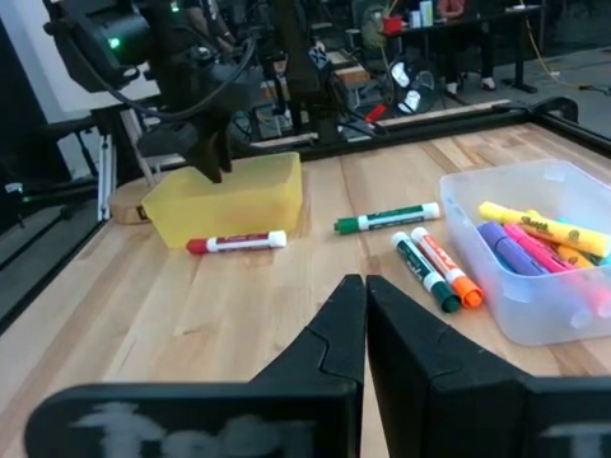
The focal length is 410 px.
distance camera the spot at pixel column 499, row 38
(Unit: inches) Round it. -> 168
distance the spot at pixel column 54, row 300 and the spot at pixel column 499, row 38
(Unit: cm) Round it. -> 494
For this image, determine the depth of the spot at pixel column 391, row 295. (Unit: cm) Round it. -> 9
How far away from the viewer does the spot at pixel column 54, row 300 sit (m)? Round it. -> 0.47
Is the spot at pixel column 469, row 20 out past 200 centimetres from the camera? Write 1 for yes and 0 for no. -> 1
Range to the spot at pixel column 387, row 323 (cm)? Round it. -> 8
